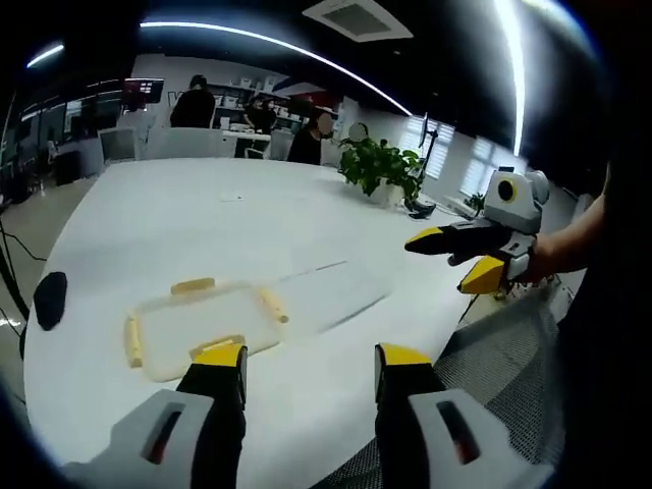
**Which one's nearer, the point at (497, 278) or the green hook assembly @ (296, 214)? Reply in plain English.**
No green hook assembly in view, so I can't say.

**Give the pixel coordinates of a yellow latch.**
(271, 304)

